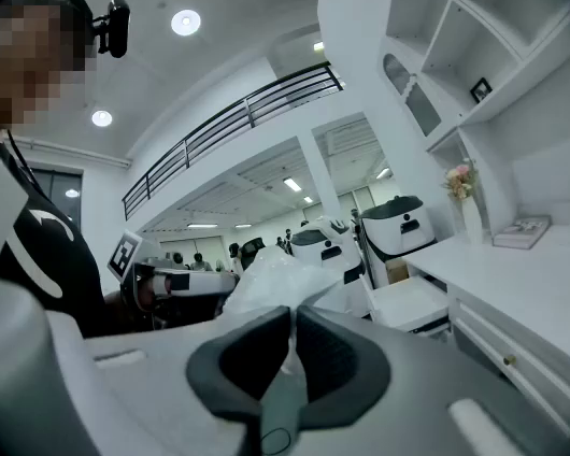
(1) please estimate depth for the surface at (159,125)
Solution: Roughly 3228 mm.
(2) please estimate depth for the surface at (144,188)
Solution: Roughly 3373 mm.
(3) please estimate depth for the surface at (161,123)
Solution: Roughly 3206 mm.
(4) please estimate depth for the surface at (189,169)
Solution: Roughly 2683 mm.
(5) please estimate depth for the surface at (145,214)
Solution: Roughly 3144 mm.
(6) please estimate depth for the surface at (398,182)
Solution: Roughly 1726 mm.
